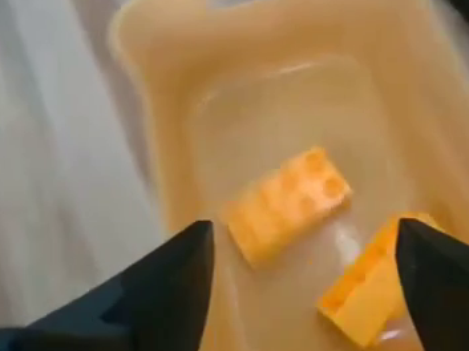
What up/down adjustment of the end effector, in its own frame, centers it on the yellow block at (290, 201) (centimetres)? down: 3.8 centimetres
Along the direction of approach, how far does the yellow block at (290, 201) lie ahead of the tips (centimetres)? about 10.4 centimetres
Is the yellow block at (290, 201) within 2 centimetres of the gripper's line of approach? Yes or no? no
